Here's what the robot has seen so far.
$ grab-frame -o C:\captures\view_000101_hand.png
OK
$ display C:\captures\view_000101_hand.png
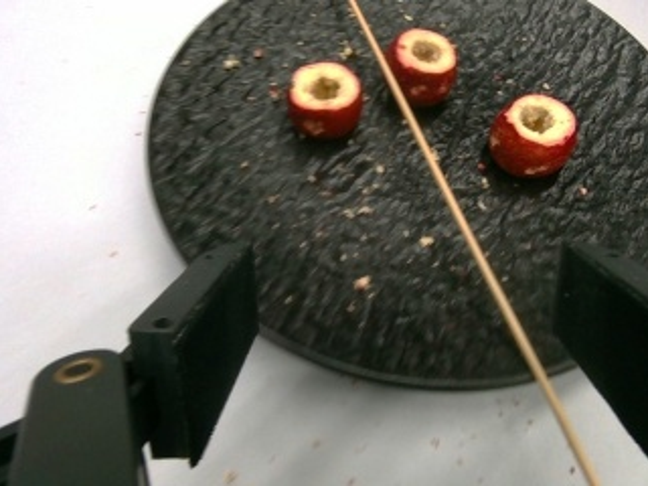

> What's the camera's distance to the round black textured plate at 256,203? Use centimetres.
15.9 cm
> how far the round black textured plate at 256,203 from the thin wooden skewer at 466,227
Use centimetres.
7.5 cm
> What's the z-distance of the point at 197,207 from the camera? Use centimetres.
15.3 cm
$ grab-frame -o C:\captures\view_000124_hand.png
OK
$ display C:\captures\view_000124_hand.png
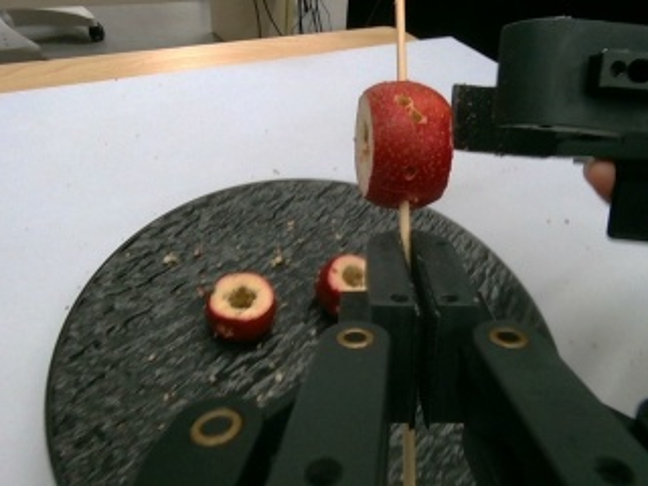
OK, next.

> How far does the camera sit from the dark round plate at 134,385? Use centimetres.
17.1 cm
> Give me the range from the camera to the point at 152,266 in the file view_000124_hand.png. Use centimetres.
21.0 cm
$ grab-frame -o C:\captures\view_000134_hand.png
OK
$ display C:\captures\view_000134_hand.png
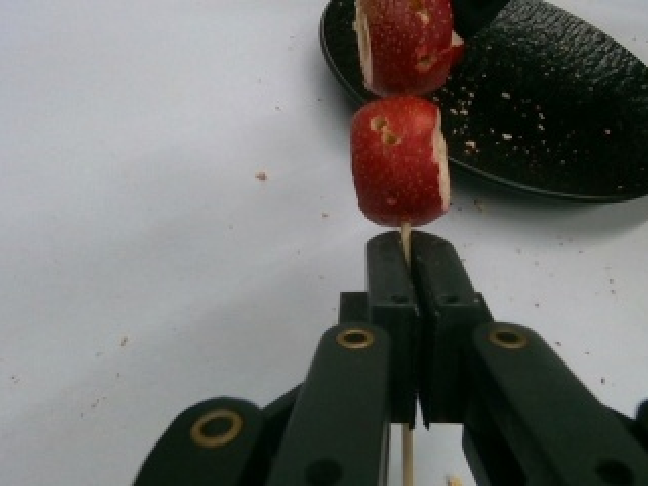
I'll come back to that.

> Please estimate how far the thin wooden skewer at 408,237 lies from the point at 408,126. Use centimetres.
2.6 cm
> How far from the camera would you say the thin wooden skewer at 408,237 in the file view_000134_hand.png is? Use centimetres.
9.9 cm
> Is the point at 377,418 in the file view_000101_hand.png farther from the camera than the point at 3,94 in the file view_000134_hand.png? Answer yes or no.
no
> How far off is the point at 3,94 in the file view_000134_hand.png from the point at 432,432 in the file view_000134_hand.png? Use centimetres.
21.8 cm
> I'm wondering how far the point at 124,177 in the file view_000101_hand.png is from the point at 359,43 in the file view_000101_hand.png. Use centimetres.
11.7 cm
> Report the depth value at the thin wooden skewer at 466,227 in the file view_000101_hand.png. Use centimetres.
15.4 cm
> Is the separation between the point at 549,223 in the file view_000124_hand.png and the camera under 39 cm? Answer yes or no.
yes
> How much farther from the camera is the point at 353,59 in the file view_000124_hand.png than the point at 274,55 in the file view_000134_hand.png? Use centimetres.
21.2 cm
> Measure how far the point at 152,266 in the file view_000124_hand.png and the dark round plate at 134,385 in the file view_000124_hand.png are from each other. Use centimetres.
5.9 cm
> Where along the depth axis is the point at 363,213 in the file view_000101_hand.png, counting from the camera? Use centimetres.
16.1 cm
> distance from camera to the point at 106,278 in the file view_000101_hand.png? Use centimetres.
16.5 cm
